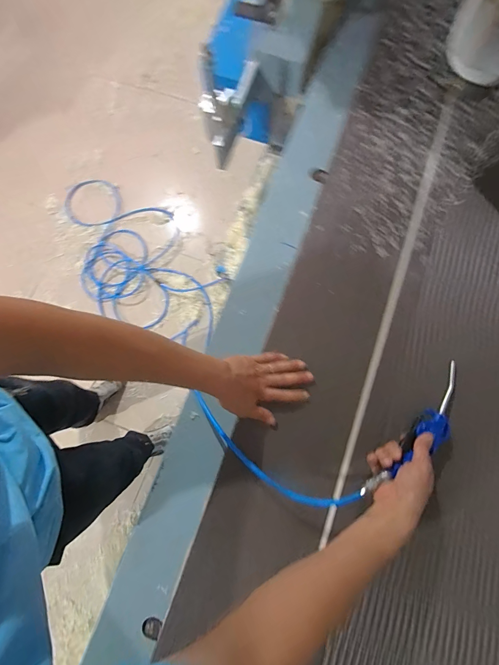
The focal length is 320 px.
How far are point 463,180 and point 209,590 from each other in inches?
34.82

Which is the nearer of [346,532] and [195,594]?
[346,532]

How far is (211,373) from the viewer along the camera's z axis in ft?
1.494

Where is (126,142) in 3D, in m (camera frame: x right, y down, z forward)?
(-0.610, -0.946, 1.605)

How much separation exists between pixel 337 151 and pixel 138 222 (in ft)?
3.612

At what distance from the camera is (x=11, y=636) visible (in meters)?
0.230

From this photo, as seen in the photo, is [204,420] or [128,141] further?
[128,141]

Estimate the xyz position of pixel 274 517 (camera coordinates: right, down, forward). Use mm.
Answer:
(41, 305, 531)

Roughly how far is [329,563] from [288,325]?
0.395 meters

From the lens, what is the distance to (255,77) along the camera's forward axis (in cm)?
83.1

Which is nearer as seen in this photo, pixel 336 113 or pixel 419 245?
pixel 419 245

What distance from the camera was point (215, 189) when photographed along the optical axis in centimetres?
154.6

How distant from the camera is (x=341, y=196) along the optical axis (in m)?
0.659

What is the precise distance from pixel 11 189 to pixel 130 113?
2.265 ft

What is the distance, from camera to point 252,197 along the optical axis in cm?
133.6

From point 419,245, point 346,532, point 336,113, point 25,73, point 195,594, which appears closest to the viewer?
point 346,532

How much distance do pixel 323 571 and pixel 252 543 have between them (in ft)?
0.545

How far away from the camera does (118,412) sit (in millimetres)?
1353

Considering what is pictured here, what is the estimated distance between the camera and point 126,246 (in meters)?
1.490

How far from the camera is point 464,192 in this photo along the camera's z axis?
0.654 meters

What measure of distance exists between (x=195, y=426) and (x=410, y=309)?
46.5 centimetres

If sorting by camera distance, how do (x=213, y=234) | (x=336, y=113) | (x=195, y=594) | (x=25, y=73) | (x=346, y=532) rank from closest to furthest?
(x=346, y=532)
(x=195, y=594)
(x=336, y=113)
(x=213, y=234)
(x=25, y=73)

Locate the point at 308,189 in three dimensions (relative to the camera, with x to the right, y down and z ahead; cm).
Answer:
(13.2, -32.2, 72.8)
